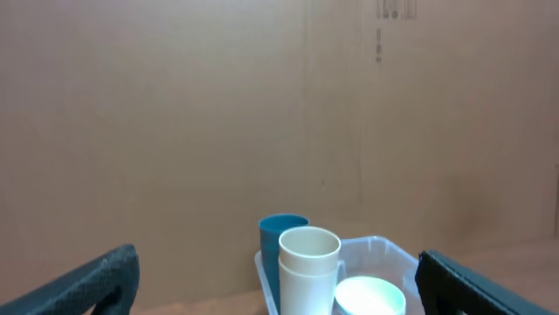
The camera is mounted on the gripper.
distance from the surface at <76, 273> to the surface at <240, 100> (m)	0.55
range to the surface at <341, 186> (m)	0.68
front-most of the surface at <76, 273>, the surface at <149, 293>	surface at <76, 273>
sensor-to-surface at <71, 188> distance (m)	0.54
